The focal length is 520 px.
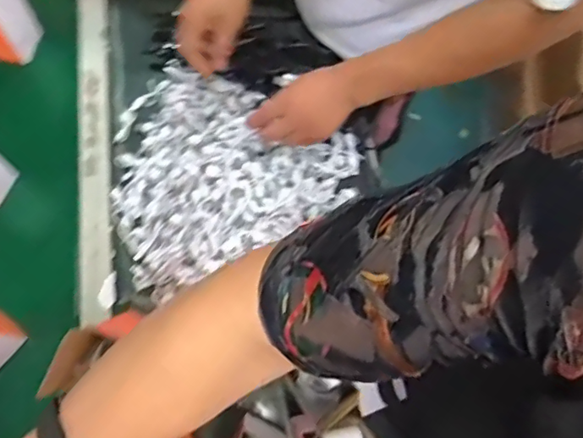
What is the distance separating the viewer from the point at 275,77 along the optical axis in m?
0.814

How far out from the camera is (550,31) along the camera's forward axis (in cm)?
52.2

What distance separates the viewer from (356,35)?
73.7 cm

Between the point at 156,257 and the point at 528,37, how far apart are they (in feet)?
1.707

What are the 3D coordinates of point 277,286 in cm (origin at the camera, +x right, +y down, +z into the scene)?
(-0.9, 3.8, 30.8)

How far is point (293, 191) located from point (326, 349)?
445 millimetres

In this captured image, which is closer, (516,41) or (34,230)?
(516,41)

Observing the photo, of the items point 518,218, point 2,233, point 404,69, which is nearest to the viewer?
point 518,218

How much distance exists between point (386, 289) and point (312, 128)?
0.398m

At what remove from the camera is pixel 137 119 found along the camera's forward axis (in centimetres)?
79.0

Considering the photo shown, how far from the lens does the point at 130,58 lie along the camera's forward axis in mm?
814

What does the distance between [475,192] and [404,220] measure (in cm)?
4.2

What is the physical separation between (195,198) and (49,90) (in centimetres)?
37.4

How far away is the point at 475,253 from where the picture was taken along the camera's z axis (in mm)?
227

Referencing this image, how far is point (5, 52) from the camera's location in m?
0.772

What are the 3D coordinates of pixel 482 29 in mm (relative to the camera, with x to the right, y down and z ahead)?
(203, -203, 552)

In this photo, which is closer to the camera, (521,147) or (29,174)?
(521,147)

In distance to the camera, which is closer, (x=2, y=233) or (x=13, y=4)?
(x=13, y=4)

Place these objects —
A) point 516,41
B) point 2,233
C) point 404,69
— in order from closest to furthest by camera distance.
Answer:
point 516,41 < point 404,69 < point 2,233

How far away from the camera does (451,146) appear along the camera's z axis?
5.600ft

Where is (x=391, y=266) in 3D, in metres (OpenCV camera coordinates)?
(0.048, 0.022, 0.263)

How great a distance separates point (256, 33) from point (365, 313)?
694 millimetres

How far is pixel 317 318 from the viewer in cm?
28.7
